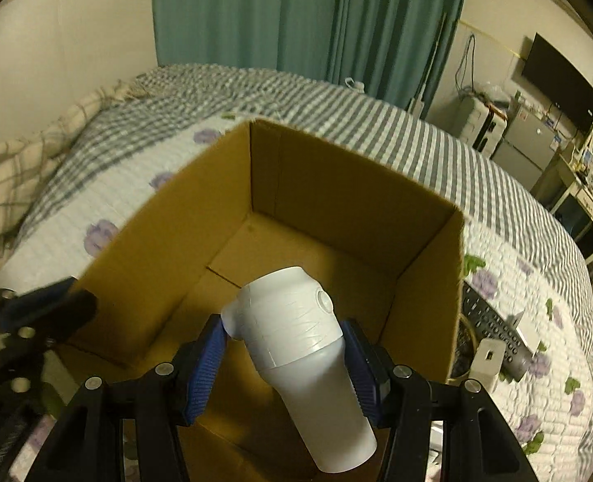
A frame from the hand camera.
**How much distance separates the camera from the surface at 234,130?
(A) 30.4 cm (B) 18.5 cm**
(B) 18.5 cm

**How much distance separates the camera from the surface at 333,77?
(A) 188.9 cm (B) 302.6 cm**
(A) 188.9 cm

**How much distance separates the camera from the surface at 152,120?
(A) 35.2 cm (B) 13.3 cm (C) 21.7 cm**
(A) 35.2 cm

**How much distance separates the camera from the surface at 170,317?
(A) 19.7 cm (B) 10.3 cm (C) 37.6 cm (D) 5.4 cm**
(A) 19.7 cm

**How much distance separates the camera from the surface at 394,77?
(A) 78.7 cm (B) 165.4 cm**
(B) 165.4 cm

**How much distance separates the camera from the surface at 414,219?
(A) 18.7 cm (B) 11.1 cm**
(A) 18.7 cm

